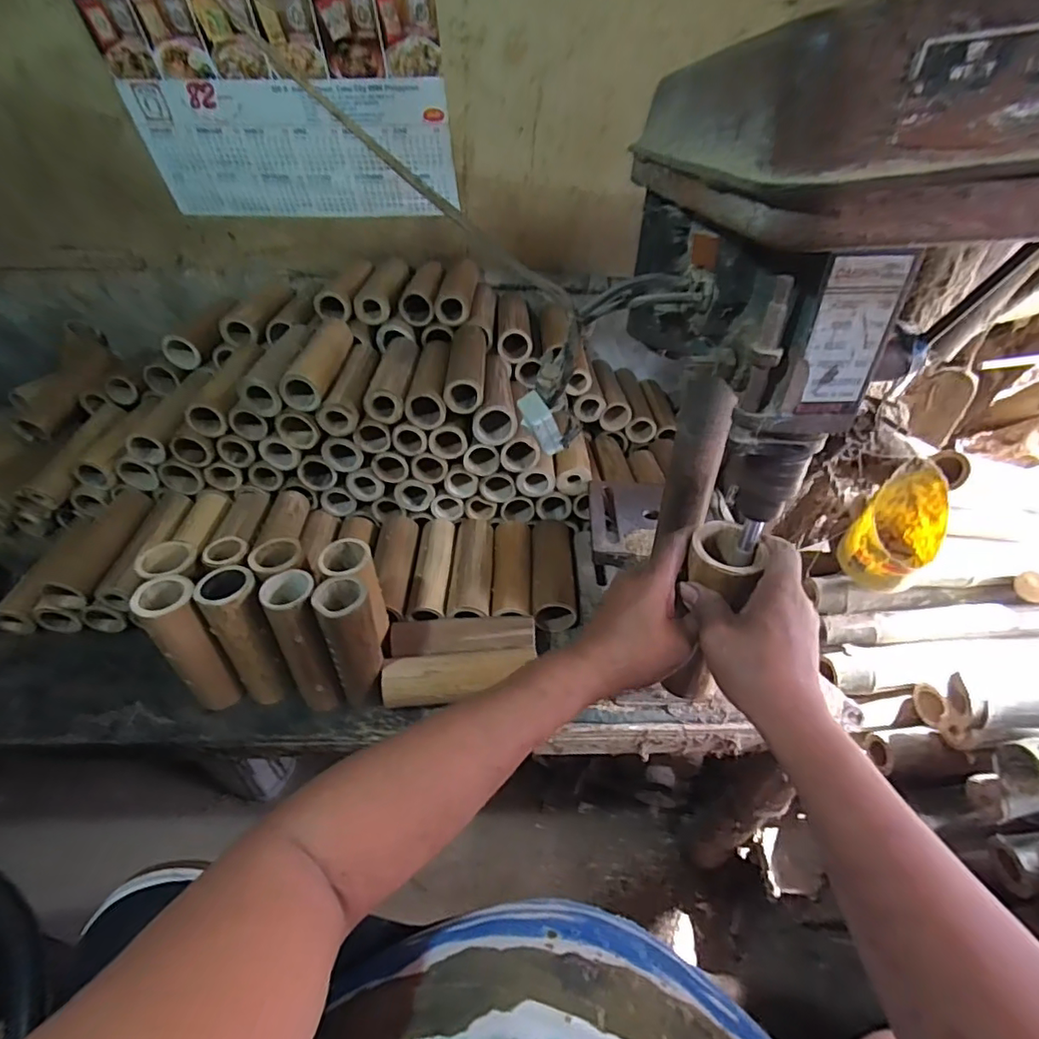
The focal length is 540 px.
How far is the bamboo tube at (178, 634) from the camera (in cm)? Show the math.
Edges: (154, 578), (215, 711)
Real size: about 16.0 cm
Apparent size = sqrt((215 - 154)^2 + (711 - 578)^2) = 146 px
Depth = focal length * real size / apparent size = 540 * 16.0 / 146 = 59.2 cm
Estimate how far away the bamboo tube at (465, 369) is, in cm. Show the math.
Edges: (470, 324), (461, 415)
Real size: about 13.0 cm
Apparent size = sqrt((470 - 461)^2 + (415 - 324)^2) = 91 px
Depth = focal length * real size / apparent size = 540 * 13.0 / 91 = 77.1 cm
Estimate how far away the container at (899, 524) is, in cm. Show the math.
Edges: (944, 475), (845, 575)
Real size: about 17.3 cm
Apparent size = sqrt((944 - 845)^2 + (575 - 475)^2) = 141 px
Depth = focal length * real size / apparent size = 540 * 17.3 / 141 = 66.3 cm
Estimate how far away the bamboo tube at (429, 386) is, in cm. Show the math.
Edges: (428, 342), (424, 430)
Real size: about 12.6 cm
Apparent size = sqrt((428 - 424)^2 + (430 - 342)^2) = 88 px
Depth = focal length * real size / apparent size = 540 * 12.6 / 88 = 77.3 cm
